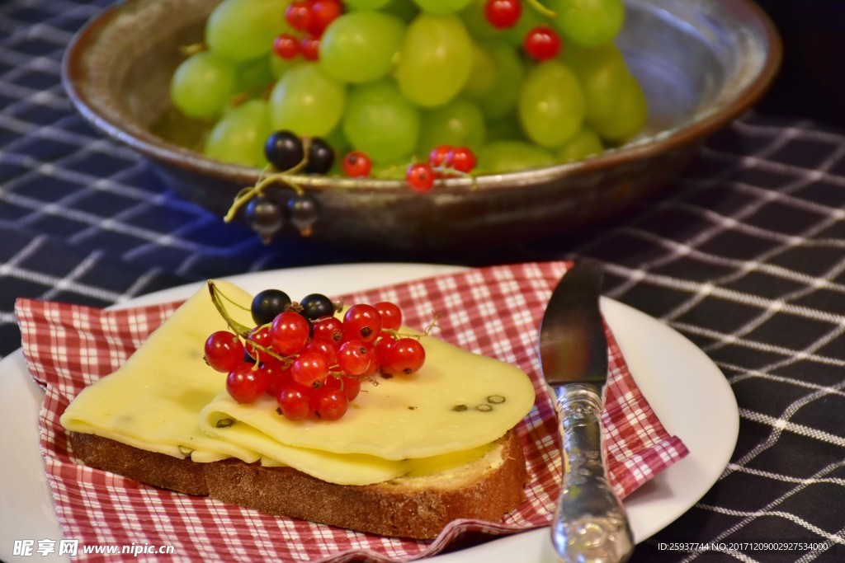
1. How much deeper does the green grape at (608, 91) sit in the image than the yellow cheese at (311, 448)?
About 5.5in further away.
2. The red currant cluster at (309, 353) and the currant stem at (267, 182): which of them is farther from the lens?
The currant stem is deeper.
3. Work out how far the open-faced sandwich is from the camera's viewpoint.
Approximately 15.3in.
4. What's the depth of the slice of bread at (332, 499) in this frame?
Its depth is about 15.2in.
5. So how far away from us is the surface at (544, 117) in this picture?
I'd estimate 20.0in.
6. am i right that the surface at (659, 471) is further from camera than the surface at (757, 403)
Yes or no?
no
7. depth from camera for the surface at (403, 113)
Roughly 19.7in from the viewpoint.
